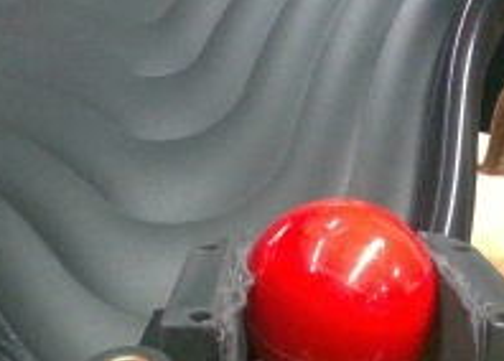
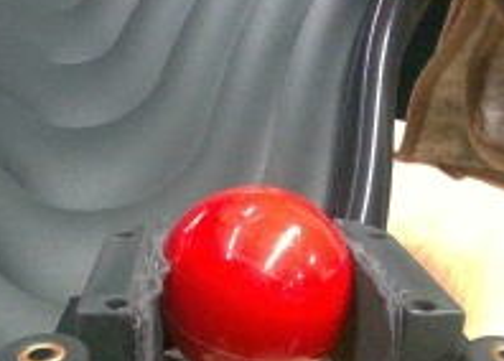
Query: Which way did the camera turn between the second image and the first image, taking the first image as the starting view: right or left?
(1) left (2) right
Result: 2
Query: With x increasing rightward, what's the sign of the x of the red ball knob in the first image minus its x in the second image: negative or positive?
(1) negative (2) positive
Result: 2
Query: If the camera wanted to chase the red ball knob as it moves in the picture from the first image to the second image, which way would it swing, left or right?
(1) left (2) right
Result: 1
